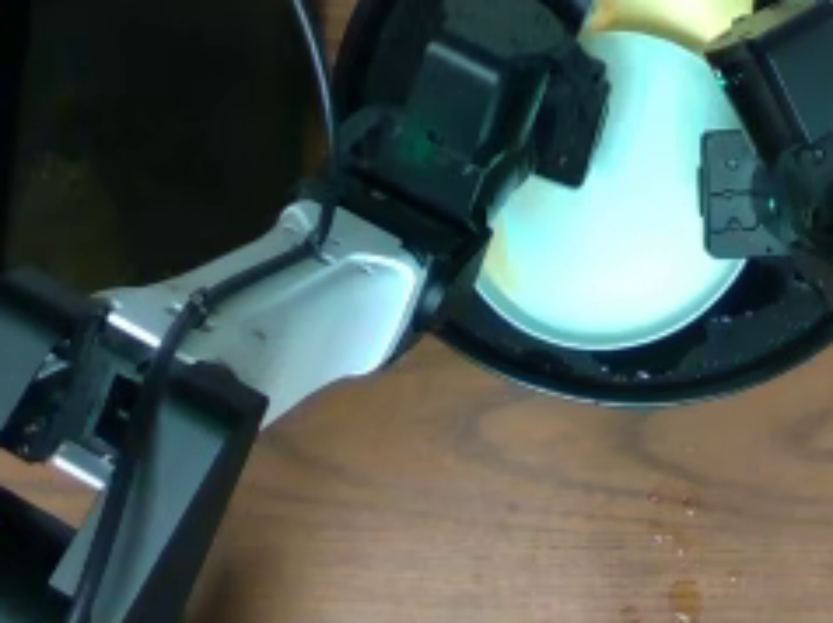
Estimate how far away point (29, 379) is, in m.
0.473
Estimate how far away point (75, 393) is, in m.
0.504
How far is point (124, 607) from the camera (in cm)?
45.4
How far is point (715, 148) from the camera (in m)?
0.788
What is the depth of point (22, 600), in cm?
46.0
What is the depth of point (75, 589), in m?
0.457
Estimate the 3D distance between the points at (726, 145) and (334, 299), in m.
0.267
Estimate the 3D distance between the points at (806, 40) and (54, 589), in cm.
36.5
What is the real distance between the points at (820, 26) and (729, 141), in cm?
13.6
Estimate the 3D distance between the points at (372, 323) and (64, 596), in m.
0.194
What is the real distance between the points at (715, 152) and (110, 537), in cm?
40.7
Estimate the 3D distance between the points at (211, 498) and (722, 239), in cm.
37.6
